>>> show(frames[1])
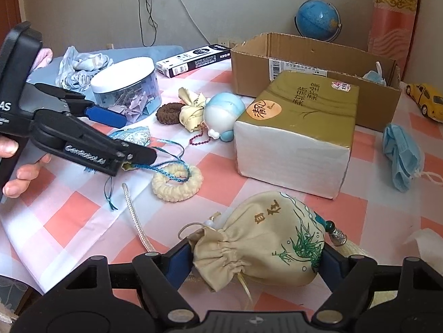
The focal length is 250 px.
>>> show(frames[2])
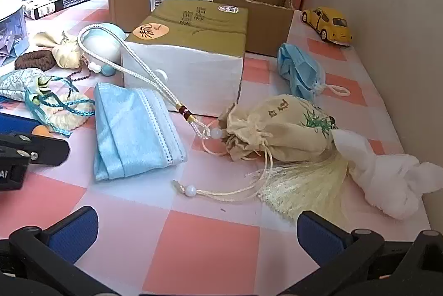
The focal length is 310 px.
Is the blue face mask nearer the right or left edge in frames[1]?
right

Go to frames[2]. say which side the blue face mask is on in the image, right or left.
left

